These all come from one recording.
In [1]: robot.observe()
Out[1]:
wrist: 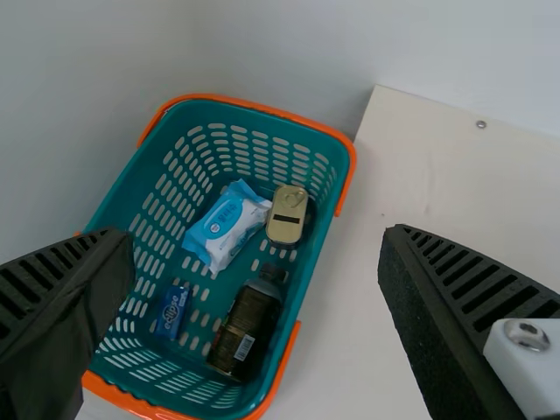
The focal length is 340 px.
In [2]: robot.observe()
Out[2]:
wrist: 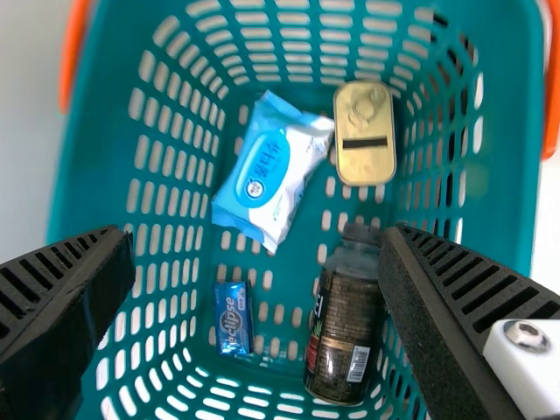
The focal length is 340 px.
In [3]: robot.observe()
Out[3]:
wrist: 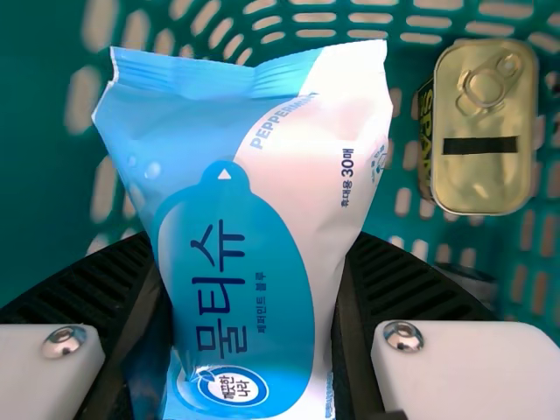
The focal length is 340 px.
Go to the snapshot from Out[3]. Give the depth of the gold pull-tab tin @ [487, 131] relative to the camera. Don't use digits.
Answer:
twenty centimetres
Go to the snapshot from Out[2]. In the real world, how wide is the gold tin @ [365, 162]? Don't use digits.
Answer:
six centimetres
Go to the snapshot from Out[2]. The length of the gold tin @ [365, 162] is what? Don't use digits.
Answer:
ten centimetres
